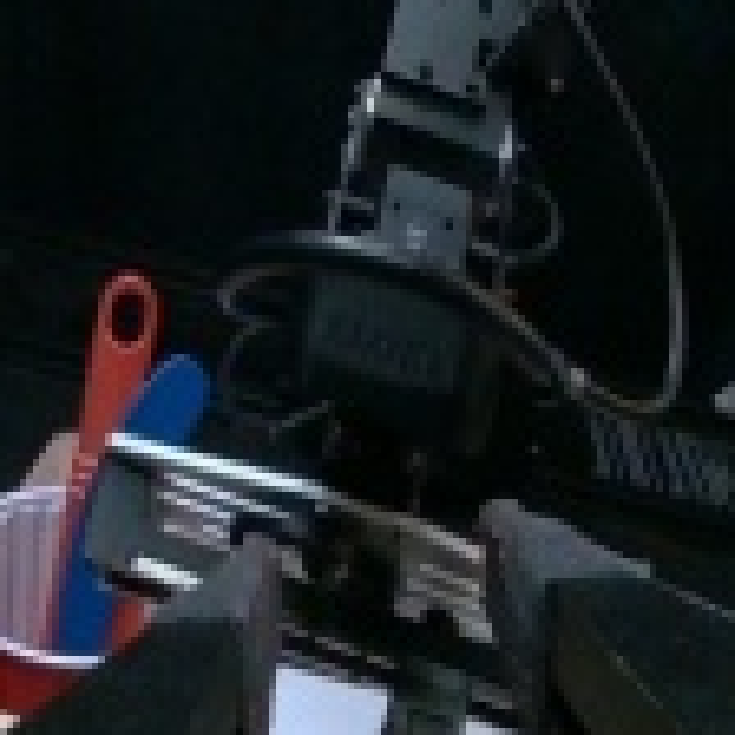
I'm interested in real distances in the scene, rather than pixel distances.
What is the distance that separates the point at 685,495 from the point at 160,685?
2.304 feet

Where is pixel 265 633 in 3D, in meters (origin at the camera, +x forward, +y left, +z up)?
(0.136, 0.014, -0.027)

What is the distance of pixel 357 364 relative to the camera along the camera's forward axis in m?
0.245

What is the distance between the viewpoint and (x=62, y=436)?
0.659 metres

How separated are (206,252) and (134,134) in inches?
3.89

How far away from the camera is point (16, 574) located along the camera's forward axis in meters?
0.418

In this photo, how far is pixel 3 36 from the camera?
2.873ft

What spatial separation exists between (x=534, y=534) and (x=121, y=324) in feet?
1.072

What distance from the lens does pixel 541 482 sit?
2.377 ft

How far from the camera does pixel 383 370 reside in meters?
0.244

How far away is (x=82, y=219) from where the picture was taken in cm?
91.9

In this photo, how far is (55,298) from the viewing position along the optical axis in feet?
2.631

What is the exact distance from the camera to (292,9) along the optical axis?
87.3 centimetres

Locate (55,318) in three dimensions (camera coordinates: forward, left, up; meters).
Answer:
(0.781, 0.237, 0.028)

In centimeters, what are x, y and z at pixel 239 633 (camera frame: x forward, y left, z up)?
(11.5, 1.4, -2.2)
